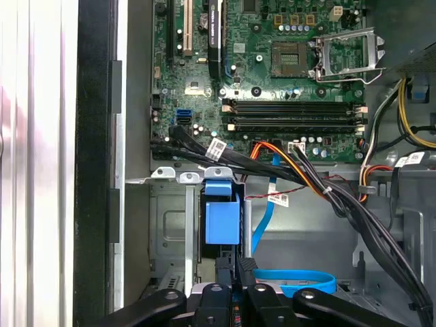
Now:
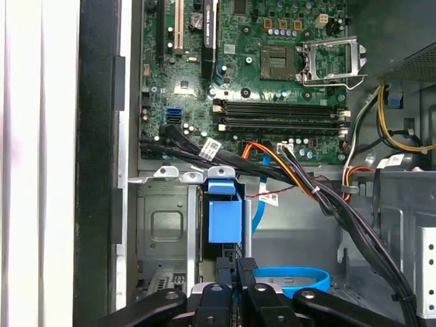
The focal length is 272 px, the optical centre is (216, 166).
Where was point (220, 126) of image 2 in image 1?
[229, 126]
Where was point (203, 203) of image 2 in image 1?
[201, 204]
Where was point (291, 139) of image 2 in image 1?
[303, 138]
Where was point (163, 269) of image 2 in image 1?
[175, 268]
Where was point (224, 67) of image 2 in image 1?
[233, 67]
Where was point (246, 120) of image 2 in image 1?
[257, 119]
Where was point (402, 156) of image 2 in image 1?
[423, 154]
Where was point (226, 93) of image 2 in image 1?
[236, 93]
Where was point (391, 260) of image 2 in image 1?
[408, 265]
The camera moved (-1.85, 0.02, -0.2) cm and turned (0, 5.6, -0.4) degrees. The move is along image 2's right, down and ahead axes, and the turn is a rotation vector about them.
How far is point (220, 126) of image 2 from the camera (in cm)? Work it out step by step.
Match in image 1: (229, 126)
Lens distortion: small
Without the rotation = (229, 126) rotated by (0, -5.6, 0.4) degrees = (203, 126)
Shift in x = 203 − 220 = -17 px
Pixels from centre = 203 − 216 = -13 px
Depth = (focal length × move right − pixels from centre × move ahead) / shift = (272 × (-1.85) − (-13) × (-0.2)) / (-17) = (-503.2 − 2.6) / (-17) = -505.8 / (-17) = 29.8 cm
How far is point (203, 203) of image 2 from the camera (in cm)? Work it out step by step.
Match in image 1: (201, 204)
Lens distortion: small
Without the rotation = (201, 204) rotated by (0, -5.6, 0.4) degrees = (174, 204)
Shift in x = 174 − 203 = -29 px
Pixels from centre = 174 − 216 = -42 px
Depth = (focal length × move right − pixels from centre × move ahead) / shift = (272 × (-1.85) − (-42) × (-0.2)) / (-29) = (-503.2 − 8.4) / (-29) = -511.6 / (-29) = 17.6 cm
